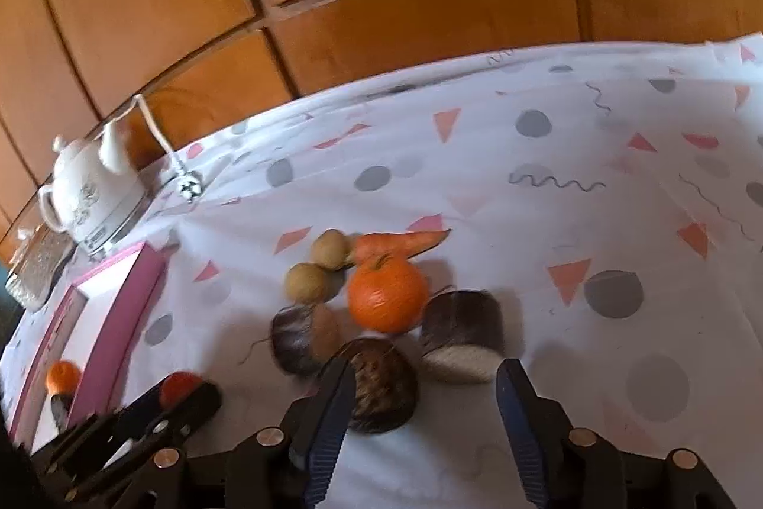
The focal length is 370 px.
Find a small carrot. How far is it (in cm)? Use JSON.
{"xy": [408, 244], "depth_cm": 20.9}
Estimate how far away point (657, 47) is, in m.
0.323
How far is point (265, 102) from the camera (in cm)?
43.0
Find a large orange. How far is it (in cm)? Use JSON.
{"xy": [388, 293], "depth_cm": 16.3}
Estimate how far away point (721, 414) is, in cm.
10.3
